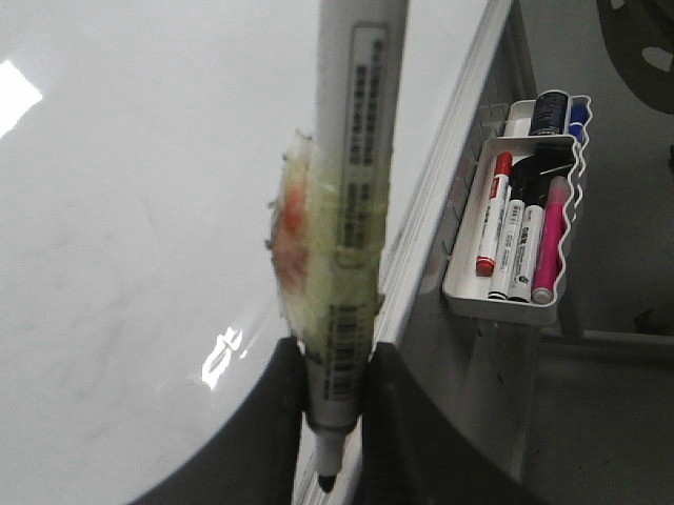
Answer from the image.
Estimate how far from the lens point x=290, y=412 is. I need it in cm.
8
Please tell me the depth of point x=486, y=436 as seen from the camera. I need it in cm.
51
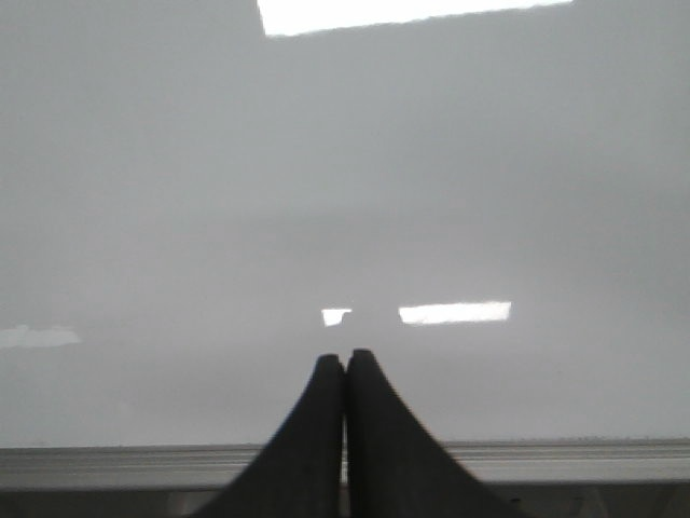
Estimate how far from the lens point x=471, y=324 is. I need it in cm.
26
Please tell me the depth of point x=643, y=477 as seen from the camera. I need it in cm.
25
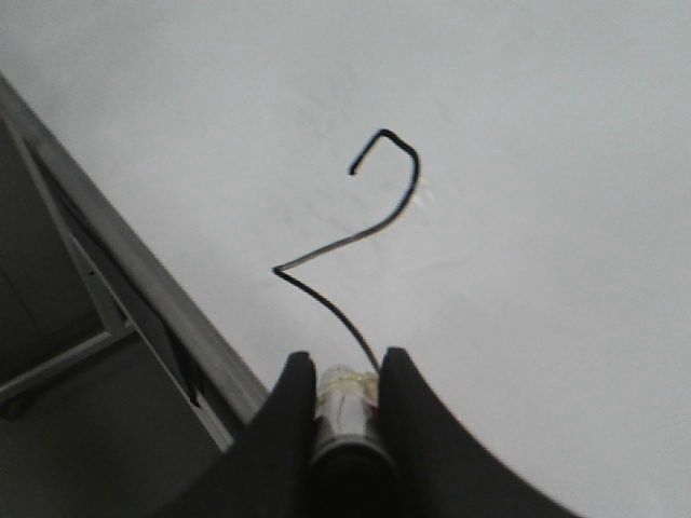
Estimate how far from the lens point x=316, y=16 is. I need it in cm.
26
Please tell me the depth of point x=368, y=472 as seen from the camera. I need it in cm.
8
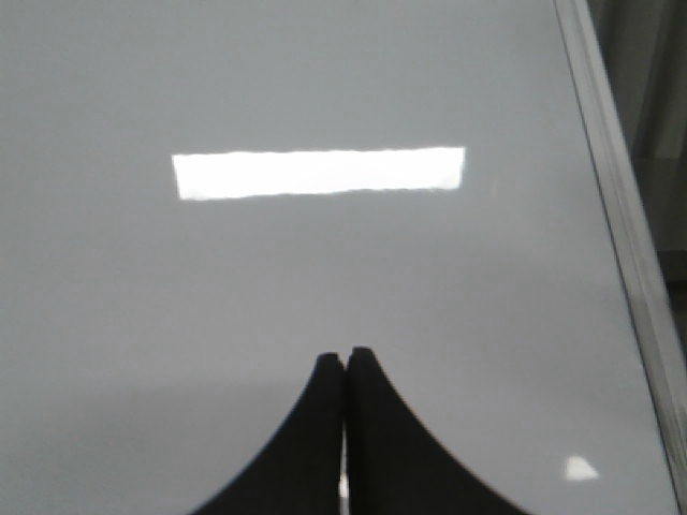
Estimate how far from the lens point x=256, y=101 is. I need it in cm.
30
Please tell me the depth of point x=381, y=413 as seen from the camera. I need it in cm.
9
